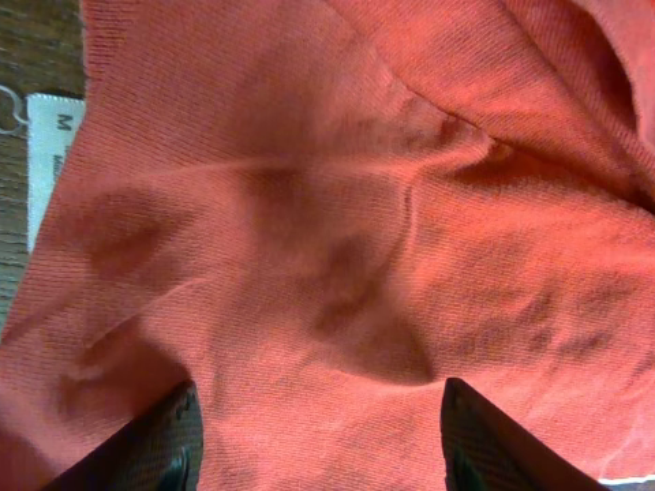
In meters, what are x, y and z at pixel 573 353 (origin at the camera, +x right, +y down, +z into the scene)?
(0.067, 0.030, 0.121)

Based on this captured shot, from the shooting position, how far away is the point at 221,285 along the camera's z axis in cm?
10.1

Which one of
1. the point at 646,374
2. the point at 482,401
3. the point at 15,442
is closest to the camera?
the point at 482,401

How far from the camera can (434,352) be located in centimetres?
11.2

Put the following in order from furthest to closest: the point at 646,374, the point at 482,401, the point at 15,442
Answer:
the point at 646,374, the point at 15,442, the point at 482,401

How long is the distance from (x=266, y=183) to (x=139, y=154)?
2.7 centimetres

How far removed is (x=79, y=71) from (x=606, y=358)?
148 mm

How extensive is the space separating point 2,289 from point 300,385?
70mm

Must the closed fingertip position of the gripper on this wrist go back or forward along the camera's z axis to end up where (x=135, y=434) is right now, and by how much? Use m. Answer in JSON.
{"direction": "back", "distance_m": 0.026}

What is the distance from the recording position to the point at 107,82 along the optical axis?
0.285 feet

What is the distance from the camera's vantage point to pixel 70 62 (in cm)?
8.6

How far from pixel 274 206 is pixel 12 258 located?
5.7 cm

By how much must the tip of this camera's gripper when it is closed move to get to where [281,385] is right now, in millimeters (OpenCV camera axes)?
(-10, 0, 12)

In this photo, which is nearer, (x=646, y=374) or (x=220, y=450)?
(x=220, y=450)

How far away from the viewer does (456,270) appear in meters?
0.110

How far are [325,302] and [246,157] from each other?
3.8 cm

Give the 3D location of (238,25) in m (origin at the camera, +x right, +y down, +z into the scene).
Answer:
(-0.018, -0.043, 0.087)

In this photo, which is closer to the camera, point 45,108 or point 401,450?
point 45,108

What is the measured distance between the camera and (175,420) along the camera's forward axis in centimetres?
7.9

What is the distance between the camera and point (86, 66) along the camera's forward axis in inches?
3.40

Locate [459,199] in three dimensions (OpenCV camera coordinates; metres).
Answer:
(0.031, -0.011, 0.105)

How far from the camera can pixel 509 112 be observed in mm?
102

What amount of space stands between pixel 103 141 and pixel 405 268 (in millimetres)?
72

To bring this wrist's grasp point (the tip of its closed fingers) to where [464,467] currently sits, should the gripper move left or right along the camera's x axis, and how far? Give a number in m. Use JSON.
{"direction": "right", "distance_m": 0.027}

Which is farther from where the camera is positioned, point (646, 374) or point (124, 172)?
point (646, 374)

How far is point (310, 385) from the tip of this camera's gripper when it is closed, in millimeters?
14

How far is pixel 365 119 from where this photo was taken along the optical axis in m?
0.097
